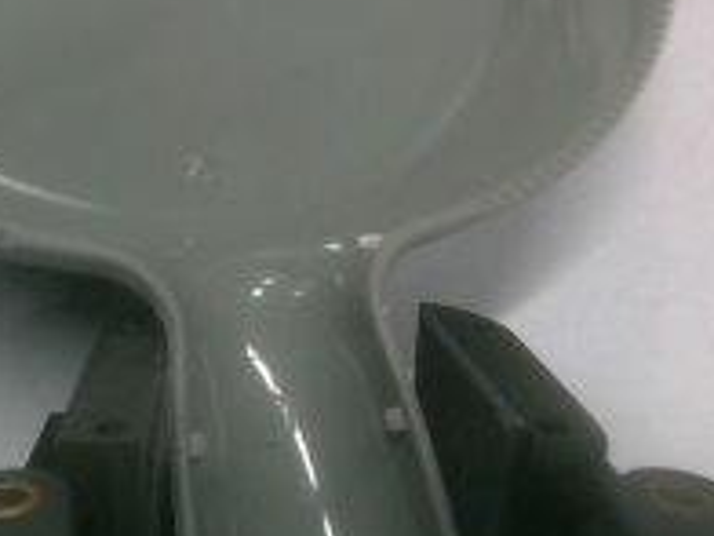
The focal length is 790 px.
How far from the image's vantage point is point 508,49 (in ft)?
0.545

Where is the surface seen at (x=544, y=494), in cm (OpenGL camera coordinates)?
(1.7, -2.1, -7.7)

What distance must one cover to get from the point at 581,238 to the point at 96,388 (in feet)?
0.329

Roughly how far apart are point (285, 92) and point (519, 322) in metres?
0.056

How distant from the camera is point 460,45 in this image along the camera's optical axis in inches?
6.37

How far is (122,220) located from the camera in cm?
11.5

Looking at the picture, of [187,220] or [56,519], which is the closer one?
[56,519]

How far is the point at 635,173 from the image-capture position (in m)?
0.163

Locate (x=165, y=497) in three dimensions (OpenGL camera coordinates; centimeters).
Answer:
(-1.9, -2.3, -7.7)

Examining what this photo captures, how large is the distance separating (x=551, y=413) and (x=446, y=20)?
0.105 meters

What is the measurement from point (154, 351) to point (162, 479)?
1.7 centimetres

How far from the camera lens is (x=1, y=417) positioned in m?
0.093

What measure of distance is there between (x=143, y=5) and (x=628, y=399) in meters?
0.108

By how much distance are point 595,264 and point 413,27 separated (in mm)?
57

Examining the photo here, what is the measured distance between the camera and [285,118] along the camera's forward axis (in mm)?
136

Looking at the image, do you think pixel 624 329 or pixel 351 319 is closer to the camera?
pixel 351 319

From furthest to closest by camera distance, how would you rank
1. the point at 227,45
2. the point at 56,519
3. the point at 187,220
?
the point at 227,45
the point at 187,220
the point at 56,519

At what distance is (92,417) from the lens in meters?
0.073

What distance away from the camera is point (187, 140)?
127 millimetres

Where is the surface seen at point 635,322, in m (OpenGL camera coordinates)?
(0.047, -0.010, -0.146)

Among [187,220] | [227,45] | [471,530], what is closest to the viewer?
[471,530]

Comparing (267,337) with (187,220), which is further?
(187,220)

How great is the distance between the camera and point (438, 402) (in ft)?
0.304
